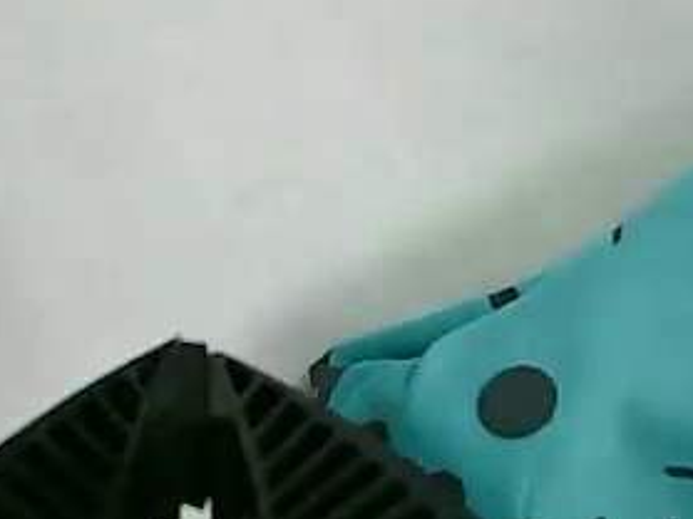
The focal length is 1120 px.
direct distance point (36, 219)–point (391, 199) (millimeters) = 60
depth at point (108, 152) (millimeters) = 185
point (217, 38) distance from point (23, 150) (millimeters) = 38
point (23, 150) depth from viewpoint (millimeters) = 184
